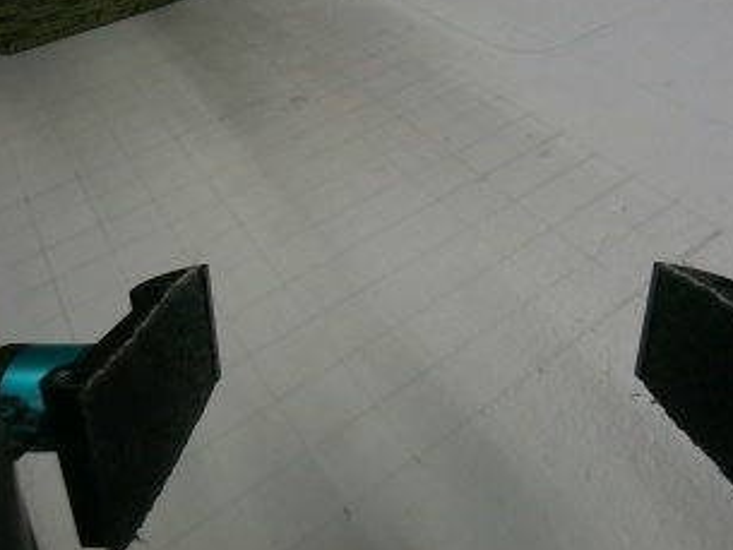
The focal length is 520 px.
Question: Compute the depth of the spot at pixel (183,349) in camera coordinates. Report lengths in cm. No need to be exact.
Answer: 9

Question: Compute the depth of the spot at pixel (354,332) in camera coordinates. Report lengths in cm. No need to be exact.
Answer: 18

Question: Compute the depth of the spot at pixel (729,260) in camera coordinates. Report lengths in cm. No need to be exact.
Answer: 18

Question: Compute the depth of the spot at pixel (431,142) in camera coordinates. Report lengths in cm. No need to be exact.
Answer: 24

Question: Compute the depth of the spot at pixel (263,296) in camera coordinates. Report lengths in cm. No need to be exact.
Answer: 19

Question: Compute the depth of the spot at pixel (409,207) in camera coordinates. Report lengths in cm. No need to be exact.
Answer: 21

